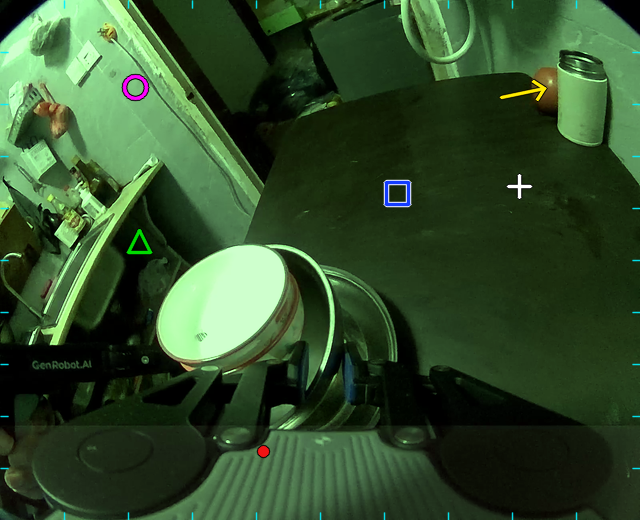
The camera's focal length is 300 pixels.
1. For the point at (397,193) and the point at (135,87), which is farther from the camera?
The point at (135,87) lies farther out.
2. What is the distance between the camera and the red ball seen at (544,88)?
24.9 cm or so.
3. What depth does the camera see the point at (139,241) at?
Looks like 105.5 cm.
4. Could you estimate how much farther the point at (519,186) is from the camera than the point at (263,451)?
Roughly 19.3 cm.
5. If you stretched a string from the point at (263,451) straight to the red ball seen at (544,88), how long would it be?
46.2 cm or so.
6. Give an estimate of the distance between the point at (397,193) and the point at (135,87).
My estimate is 94.2 cm.
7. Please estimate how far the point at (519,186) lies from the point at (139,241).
~126.8 cm
